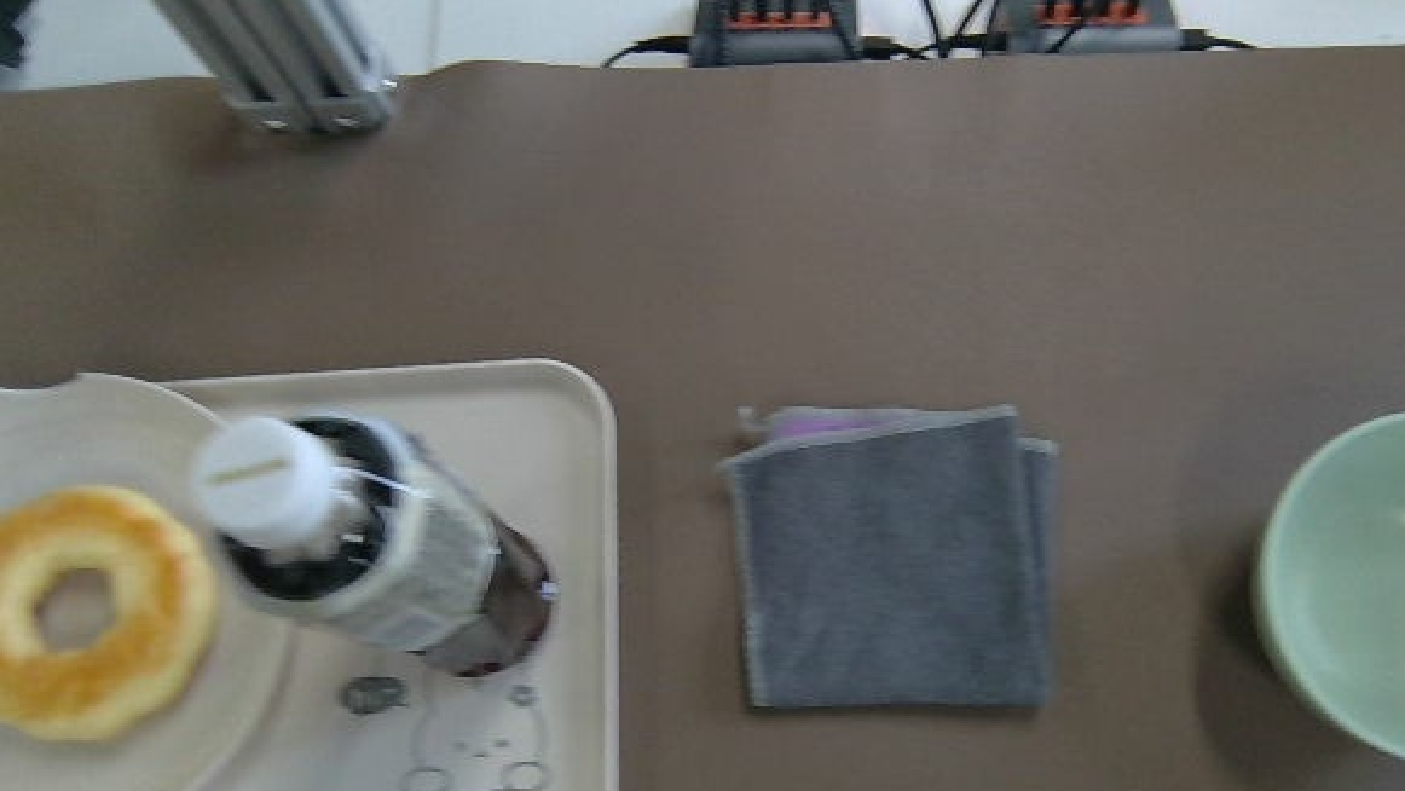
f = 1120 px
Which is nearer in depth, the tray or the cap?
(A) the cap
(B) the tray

A

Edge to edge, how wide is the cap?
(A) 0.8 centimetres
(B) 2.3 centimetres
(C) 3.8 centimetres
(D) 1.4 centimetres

C

